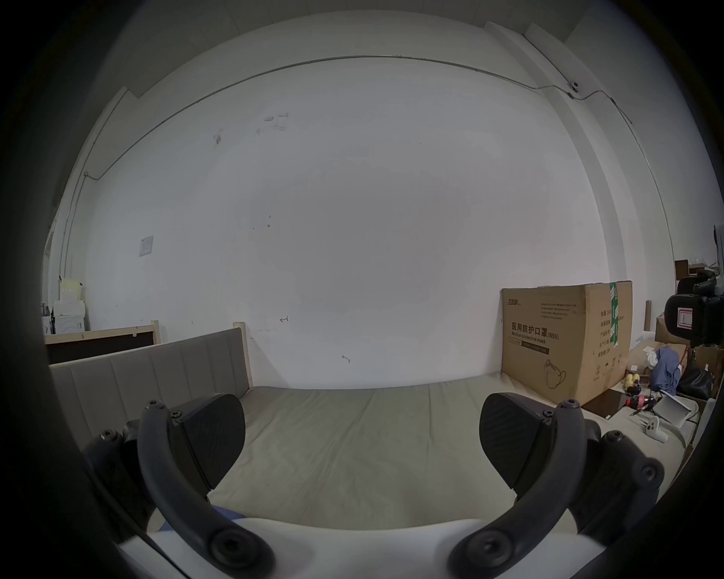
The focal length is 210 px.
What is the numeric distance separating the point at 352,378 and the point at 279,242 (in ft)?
2.83

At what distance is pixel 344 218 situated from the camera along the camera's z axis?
113.5 cm

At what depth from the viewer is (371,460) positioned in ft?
1.67

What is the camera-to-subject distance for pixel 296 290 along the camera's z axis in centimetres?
113.1

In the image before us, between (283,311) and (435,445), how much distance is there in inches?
38.27

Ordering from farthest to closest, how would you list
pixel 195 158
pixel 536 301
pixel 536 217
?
pixel 195 158 > pixel 536 217 > pixel 536 301

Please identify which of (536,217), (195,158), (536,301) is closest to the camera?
(536,301)

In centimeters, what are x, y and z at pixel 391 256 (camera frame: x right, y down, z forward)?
(15.3, -18.2, 112.2)

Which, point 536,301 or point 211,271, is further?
point 211,271

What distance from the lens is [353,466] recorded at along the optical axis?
0.48m

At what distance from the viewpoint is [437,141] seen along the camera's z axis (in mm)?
1126

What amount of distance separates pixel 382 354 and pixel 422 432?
0.52 meters

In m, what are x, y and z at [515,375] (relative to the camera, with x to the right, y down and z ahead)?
(0.842, 0.472, 0.922)

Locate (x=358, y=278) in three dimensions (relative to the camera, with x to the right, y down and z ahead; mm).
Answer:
(-20, -60, 1124)

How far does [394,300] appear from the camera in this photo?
111.5 centimetres

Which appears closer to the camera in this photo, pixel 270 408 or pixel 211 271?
pixel 270 408

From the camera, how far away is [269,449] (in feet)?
1.77

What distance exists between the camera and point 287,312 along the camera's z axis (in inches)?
44.45

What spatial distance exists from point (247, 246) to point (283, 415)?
0.95 meters

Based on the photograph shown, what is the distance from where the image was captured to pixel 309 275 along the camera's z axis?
1132 millimetres

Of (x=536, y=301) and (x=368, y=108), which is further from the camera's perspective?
(x=368, y=108)

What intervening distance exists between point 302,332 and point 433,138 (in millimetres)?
1465

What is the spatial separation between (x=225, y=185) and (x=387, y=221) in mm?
1138
